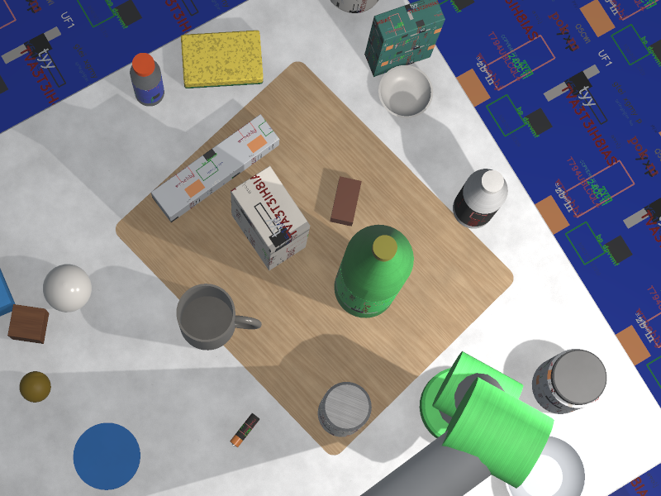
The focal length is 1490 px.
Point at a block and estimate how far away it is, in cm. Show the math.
Location: (28, 324)
Endpoints: (10, 320), (46, 327)
Apparent size = √((46 - 10)² + (327 - 320)²) = 37 px
Real size ≈ 5.0 cm
Depth = focal length × real size / apparent size = 1490 × 5.0 / 37 = 201.4 cm
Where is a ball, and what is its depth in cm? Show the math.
Location: (35, 387)
Endpoints: (24, 375), (45, 397)
Apparent size = √((45 - 24)² + (397 - 375)²) = 30 px
Real size ≈ 4.2 cm
Depth = focal length × real size / apparent size = 1490 × 4.2 / 30 = 208.6 cm
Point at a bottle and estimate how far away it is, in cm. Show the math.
Location: (480, 198)
Endpoints: (463, 187), (497, 210)
Apparent size = √((497 - 463)² + (210 - 187)²) = 41 px
Real size ≈ 5.6 cm
Depth = focal length × real size / apparent size = 1490 × 5.6 / 41 = 203.5 cm
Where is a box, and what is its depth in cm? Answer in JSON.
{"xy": [269, 217], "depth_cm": 197.1}
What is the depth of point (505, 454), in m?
1.494
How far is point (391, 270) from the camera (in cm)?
185.4
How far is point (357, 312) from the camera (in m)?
2.078
